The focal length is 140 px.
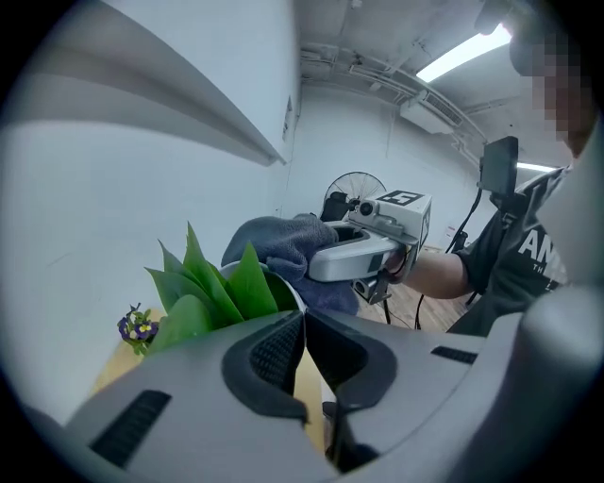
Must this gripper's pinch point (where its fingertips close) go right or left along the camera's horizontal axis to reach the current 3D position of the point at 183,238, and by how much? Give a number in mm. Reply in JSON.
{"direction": "left", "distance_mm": 531}

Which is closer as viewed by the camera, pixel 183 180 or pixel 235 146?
pixel 183 180

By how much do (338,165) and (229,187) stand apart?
1966 mm

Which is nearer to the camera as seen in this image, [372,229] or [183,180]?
[372,229]

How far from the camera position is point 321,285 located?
0.12m

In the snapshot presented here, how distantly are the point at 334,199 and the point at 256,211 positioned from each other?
4.489ft

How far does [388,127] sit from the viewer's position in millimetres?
1941

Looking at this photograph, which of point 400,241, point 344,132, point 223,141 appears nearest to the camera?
point 400,241

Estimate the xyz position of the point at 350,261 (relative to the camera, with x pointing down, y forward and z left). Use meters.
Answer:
(0.018, 0.114, -0.041)

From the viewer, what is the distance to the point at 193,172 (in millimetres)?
502

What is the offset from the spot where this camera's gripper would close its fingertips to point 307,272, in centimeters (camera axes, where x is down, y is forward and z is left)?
(-2.7, 0.6, 0.3)

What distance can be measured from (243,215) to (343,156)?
1.97 m

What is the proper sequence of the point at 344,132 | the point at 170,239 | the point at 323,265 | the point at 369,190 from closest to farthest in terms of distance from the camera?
1. the point at 323,265
2. the point at 170,239
3. the point at 369,190
4. the point at 344,132

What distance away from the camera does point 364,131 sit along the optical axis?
78.53 inches

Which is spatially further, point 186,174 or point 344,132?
point 344,132

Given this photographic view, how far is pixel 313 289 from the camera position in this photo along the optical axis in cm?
12.1

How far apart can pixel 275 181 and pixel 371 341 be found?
2215 mm

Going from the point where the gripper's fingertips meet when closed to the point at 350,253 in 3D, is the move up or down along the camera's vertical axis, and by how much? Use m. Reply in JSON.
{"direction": "up", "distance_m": 0.043}

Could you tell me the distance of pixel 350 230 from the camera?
7.18 inches

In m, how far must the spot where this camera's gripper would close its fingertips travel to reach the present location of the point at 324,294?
0.02

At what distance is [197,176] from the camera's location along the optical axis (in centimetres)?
53.4

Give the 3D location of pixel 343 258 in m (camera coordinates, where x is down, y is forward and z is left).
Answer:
(0.015, 0.111, -0.034)

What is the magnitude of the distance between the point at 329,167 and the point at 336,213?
2.628ft

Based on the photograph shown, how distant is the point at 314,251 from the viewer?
0.12 m

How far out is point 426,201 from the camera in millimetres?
141

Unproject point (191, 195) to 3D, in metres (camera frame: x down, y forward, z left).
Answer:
(-0.200, 0.524, 0.491)

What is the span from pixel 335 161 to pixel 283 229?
2.52 meters
